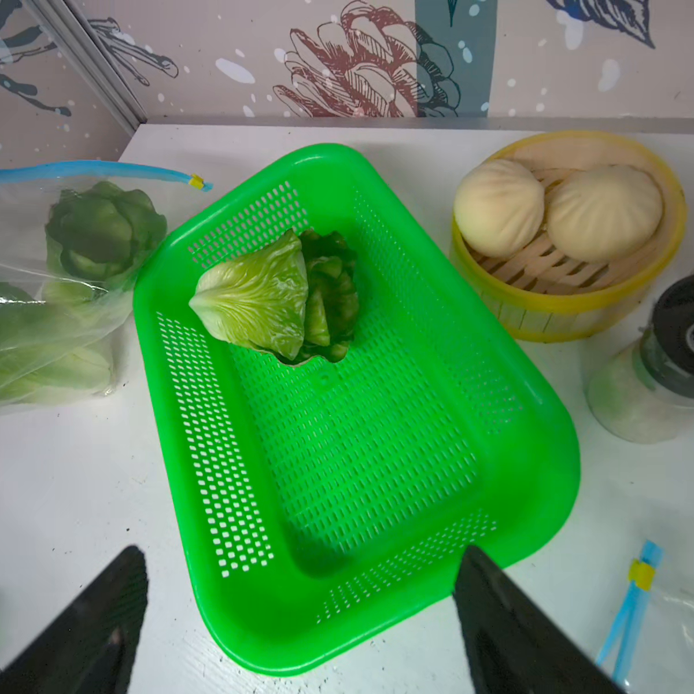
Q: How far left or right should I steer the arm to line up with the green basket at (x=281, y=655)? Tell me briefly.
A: Probably 1.1 centimeters left.
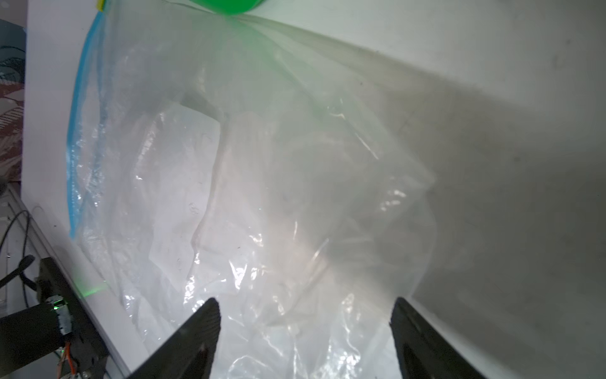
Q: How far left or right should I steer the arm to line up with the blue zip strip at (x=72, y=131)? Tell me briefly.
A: Probably 29.9 centimeters left.
